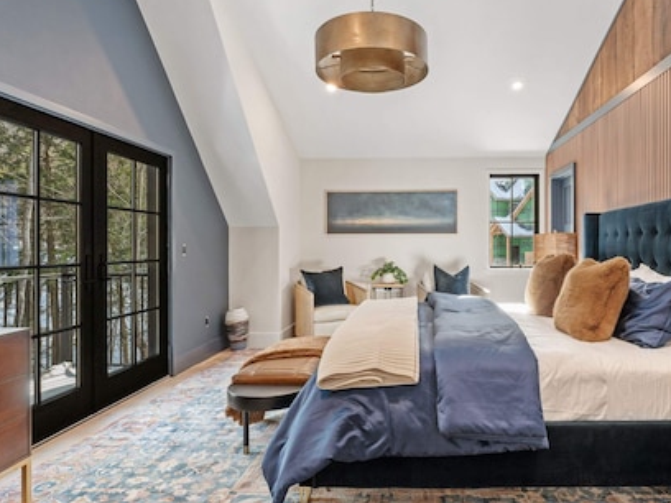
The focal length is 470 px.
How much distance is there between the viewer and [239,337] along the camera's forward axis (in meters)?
5.00

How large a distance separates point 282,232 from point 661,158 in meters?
3.63

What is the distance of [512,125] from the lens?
4.79 meters

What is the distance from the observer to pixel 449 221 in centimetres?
561

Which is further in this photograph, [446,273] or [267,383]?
[446,273]

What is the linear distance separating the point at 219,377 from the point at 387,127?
2.99 meters

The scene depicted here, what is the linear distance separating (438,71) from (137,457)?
11.9 ft

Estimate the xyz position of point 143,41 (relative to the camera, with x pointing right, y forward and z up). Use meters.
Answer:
(-1.35, 3.68, 1.53)

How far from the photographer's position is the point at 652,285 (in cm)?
225

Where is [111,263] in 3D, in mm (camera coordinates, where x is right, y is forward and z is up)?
(-1527, 3580, -87)

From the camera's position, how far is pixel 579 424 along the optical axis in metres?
1.83

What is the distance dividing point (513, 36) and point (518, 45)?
0.35 ft

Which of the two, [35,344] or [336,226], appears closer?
[35,344]

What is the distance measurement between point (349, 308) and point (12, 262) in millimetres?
2926

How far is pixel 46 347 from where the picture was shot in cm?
309

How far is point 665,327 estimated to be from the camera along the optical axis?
2.01m

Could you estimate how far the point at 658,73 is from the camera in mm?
2729

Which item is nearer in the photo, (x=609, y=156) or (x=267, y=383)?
(x=267, y=383)

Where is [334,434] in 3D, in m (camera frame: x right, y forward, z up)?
(0.01, 1.91, -0.74)

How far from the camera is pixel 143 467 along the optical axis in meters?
2.53

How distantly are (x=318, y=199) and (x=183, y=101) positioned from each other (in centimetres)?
210

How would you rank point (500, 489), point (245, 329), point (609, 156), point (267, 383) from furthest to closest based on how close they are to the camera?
point (245, 329), point (609, 156), point (267, 383), point (500, 489)

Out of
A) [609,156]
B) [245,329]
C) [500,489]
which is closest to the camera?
[500,489]
